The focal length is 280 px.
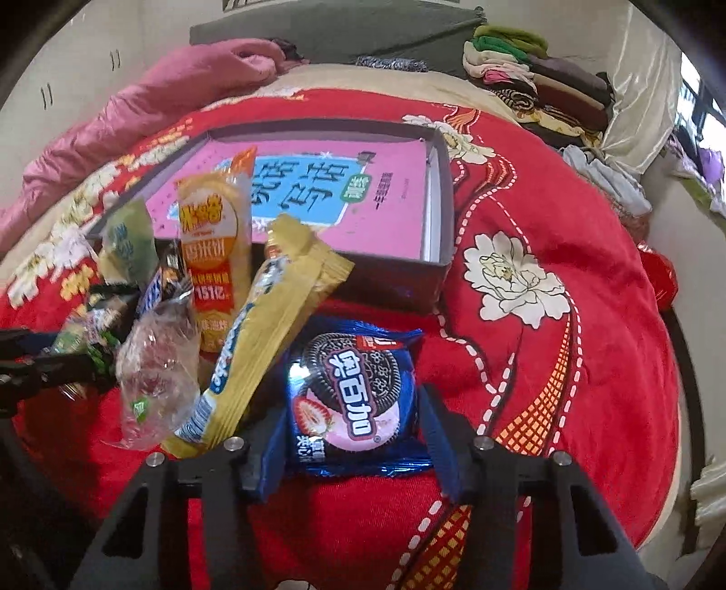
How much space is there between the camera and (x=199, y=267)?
11.0cm

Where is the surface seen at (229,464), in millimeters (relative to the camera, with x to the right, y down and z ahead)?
(-37, 41, 65)

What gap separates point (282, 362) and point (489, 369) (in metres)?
0.097

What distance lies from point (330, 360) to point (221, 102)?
0.739 m

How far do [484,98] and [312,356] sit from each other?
1.021 metres

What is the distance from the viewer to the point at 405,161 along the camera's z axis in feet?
0.777

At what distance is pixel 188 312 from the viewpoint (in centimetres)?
10.4

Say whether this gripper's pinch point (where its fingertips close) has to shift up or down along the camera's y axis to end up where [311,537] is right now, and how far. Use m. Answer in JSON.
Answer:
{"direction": "down", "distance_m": 0.054}

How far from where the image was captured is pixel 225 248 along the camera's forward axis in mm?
107

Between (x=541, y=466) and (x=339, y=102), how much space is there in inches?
22.61

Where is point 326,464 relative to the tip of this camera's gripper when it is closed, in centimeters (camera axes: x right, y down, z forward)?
(-1.4, 2.1, -3.1)

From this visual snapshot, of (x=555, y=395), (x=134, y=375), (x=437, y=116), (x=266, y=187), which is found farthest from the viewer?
(x=437, y=116)

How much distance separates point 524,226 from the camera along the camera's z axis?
19.4 centimetres

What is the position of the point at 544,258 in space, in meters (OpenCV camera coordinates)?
(0.154, -0.049, 0.192)

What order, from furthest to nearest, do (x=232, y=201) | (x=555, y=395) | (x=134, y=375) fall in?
(x=555, y=395) > (x=232, y=201) > (x=134, y=375)

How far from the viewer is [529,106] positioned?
3.036ft

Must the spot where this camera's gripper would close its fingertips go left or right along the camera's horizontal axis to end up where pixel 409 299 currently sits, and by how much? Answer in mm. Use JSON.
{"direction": "right", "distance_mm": 25}

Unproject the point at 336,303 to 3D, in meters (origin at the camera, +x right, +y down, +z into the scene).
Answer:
(-0.012, -0.008, 0.150)

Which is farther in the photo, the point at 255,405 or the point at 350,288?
the point at 350,288

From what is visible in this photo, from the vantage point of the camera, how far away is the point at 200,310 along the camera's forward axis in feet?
0.381

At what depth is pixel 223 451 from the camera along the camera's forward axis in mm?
70

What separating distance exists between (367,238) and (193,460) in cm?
15.5

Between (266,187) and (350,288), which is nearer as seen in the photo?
(350,288)

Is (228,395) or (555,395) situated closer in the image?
(228,395)

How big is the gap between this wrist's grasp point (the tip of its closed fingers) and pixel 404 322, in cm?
4.6

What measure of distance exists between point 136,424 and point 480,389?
0.491 ft

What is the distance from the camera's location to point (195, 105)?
20.91 inches
